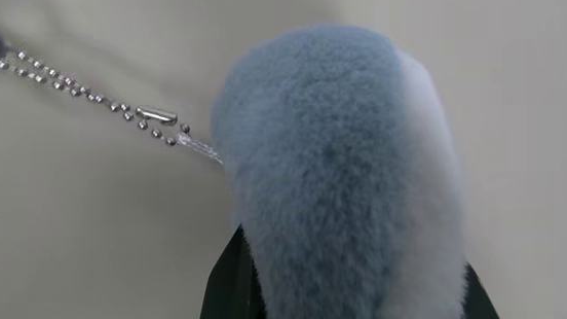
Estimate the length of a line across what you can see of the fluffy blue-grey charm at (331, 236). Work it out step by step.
Actual span ≈ 3.4 cm
Edges: (254, 259), (461, 199)
Apparent span = √((461 − 254)² + (259 − 199)²) = 216 px
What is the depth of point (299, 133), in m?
0.062
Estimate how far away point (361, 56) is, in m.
0.069
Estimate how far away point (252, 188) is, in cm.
6.4
